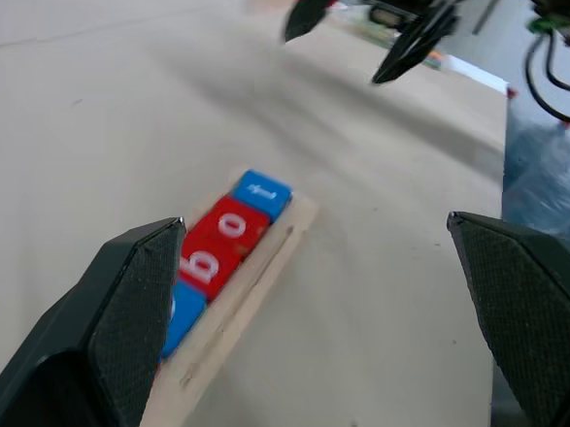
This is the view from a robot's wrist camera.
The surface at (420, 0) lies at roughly 249 mm from the camera.
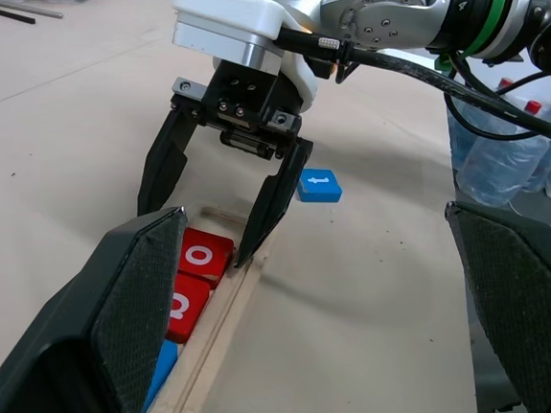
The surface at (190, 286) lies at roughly 195 mm from the camera.
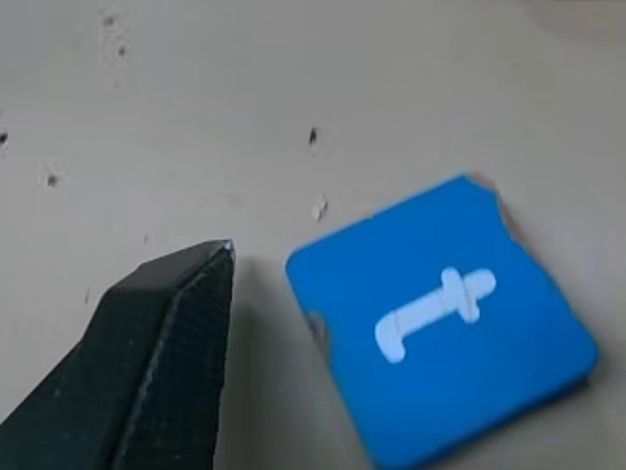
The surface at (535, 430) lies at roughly 95 mm from the camera.
